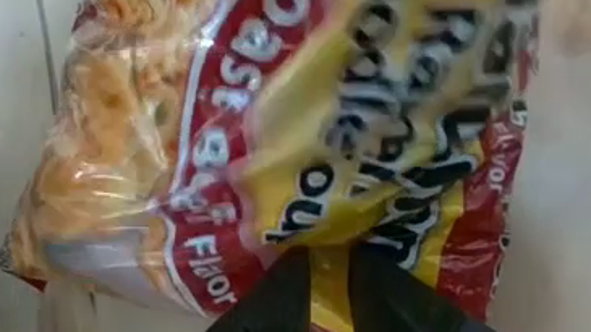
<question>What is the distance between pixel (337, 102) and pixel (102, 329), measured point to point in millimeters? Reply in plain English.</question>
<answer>Best guess: 97 millimeters.</answer>
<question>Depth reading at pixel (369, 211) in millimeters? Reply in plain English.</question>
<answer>Depth: 88 millimeters.</answer>
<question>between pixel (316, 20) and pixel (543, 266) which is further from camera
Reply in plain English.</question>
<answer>Pixel (543, 266) is the farther one.</answer>
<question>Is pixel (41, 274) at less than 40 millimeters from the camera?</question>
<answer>Nope.</answer>
